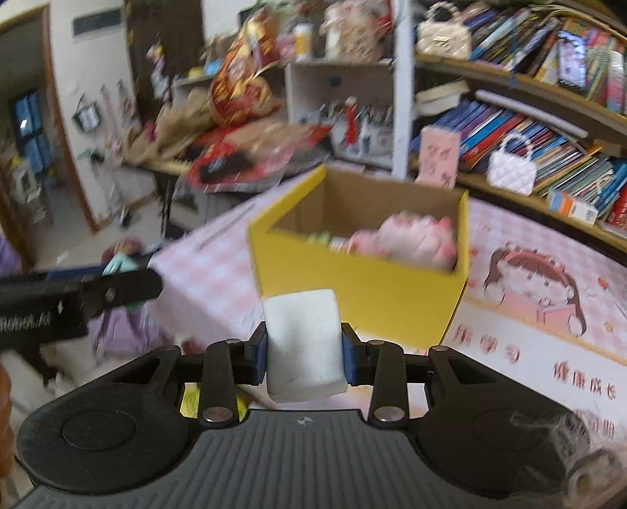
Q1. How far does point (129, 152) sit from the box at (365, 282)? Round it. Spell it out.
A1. one hundred eighteen centimetres

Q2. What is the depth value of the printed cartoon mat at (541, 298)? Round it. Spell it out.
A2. thirty-six centimetres

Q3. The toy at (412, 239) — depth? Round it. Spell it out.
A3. thirty-three centimetres

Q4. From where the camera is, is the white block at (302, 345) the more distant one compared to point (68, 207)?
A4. no

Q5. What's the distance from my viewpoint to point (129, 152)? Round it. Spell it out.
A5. one hundred two centimetres

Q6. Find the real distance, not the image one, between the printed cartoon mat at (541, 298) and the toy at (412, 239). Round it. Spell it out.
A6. twenty-seven centimetres

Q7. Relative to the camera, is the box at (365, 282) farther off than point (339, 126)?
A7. no

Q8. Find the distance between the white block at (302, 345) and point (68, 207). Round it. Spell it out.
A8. four hundred centimetres

